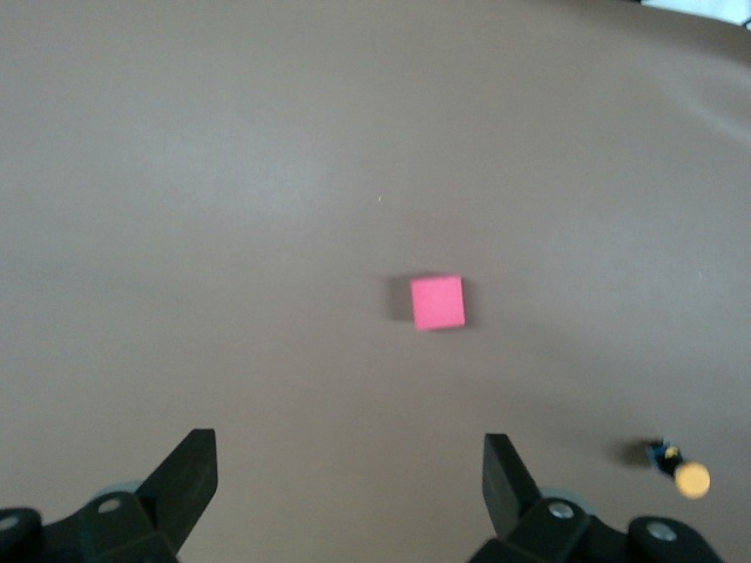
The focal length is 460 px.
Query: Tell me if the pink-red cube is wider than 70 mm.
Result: No
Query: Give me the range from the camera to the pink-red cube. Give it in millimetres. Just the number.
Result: 551
